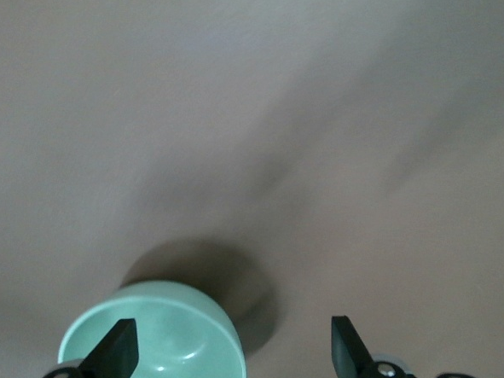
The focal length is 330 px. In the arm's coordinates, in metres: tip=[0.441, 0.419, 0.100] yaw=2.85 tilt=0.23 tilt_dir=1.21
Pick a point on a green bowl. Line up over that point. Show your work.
Green bowl: at (192, 363)
Going straight down, the gripper lands at: (244, 233)
Error right in the image ≈ -0.045 m
Error up in the image ≈ -0.107 m
Image right, in the arm's axes = (cos(yaw), sin(yaw)) = (cos(2.85), sin(2.85)) = (-0.958, 0.287)
Image up, in the arm's axes = (-sin(yaw), cos(yaw)) = (-0.287, -0.958)
Move = error right × image right + error up × image up = -0.045 × (-0.958, 0.287) + (-0.107) × (-0.287, -0.958) = (0.074, 0.090) m
New position = tip + move = (0.441, 0.419) + (0.074, 0.090) = (0.515, 0.509) m
Distance to move = √(0.074² + 0.090²) = 0.117 m
Lined up before moving (within 0.02 m)? 0.117 ≥ 0.02, so no
